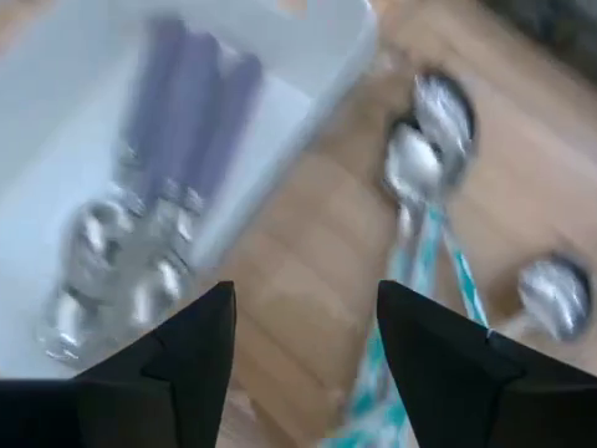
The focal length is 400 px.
**How far off is the point at (365,401) from whoever took this picture?**
19.1 centimeters.

**Looking at this photo, is the point at (557,52) farther from the camera than the point at (356,317)?**
Yes.

**In this picture, how far from the camera is the point at (452,146)?**
21.0 centimeters.

**How far does the point at (36,225) lie from the point of view of this shot?**
20.2 centimeters.

**Measure the straight-line distance from the point at (137,184) to the point at (36,225).**
5.7 centimeters.

**Work out how far the point at (356,317) is from the point at (557,52).**
19.0 centimeters.

**What's the camera depth reading for the point at (376,200)?**
21.4 centimeters.

